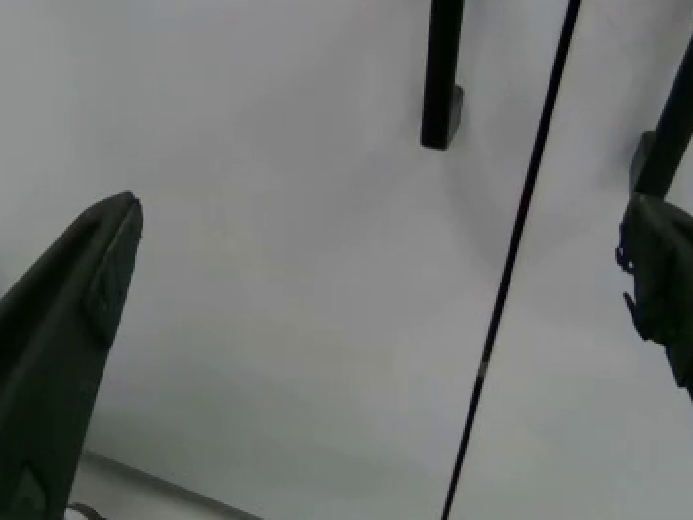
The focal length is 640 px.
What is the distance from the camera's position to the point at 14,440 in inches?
2.92

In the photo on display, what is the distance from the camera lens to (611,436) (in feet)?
1.22

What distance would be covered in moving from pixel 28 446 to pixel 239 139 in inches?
9.85

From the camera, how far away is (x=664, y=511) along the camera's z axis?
40.2 cm

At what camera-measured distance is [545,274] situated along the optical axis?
12.13 inches

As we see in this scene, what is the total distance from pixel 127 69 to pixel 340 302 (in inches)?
6.70

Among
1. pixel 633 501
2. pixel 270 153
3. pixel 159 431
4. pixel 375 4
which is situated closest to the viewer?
pixel 375 4

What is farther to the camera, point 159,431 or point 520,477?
point 159,431

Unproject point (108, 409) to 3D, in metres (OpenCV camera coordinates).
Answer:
(-0.228, 0.143, 0.615)

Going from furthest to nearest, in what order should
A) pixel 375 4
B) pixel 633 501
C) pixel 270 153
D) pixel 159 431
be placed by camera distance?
1. pixel 159 431
2. pixel 633 501
3. pixel 270 153
4. pixel 375 4

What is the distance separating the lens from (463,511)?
1.629 ft

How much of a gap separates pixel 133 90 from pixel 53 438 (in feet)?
0.87

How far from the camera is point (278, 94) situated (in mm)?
286

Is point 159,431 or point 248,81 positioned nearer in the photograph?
point 248,81

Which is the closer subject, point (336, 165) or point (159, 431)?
point (336, 165)

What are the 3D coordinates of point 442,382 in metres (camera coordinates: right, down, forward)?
(0.058, 0.074, 0.393)

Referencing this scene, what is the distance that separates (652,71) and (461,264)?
12.9 cm

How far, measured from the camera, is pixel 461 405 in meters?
0.40

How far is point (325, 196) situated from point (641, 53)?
0.16 metres

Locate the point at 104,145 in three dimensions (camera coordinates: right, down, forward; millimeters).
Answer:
(-136, -64, 354)

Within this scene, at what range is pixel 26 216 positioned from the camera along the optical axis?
16.99 inches

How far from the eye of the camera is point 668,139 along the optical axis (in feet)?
0.71

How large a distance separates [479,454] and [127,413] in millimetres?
340
